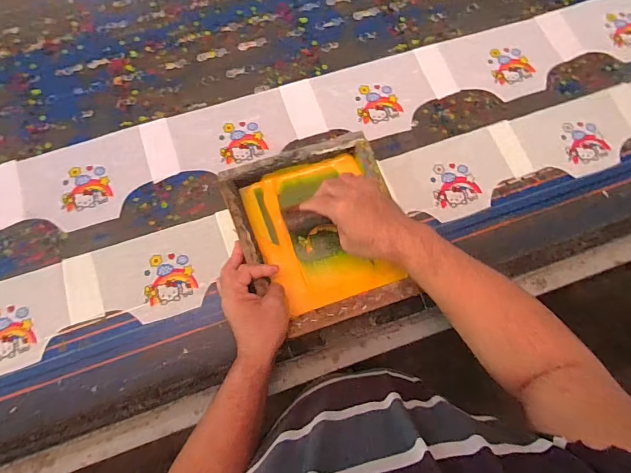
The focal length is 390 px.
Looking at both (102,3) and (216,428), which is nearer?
(216,428)

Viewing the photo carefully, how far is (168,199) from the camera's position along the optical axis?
2.113 ft

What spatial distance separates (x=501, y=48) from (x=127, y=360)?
839 mm

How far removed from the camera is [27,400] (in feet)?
1.857

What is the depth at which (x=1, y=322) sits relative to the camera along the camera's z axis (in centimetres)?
58.2

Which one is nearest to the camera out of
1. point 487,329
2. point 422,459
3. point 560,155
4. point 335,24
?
point 422,459

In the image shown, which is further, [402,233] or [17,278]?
[17,278]

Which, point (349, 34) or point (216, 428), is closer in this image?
point (216, 428)

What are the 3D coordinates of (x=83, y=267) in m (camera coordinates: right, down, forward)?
(-0.360, 0.048, 0.608)

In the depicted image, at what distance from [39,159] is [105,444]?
1.542ft

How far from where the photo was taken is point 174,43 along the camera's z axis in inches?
28.63

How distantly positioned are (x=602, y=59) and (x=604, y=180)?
243mm

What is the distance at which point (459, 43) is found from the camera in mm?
741

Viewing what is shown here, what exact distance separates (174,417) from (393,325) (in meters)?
0.351

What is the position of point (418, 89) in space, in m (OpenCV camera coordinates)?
(0.186, -0.267, 0.709)

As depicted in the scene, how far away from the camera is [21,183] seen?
649 mm

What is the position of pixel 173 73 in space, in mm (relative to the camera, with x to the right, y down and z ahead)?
(-259, -297, 712)

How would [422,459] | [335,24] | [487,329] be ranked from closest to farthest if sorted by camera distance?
[422,459] < [487,329] < [335,24]

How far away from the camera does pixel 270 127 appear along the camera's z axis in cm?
68.4

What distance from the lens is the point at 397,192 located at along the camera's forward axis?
2.138 feet

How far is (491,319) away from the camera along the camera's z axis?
1.468 feet

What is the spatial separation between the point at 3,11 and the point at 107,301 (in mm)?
592

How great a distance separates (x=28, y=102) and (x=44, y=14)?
186 millimetres
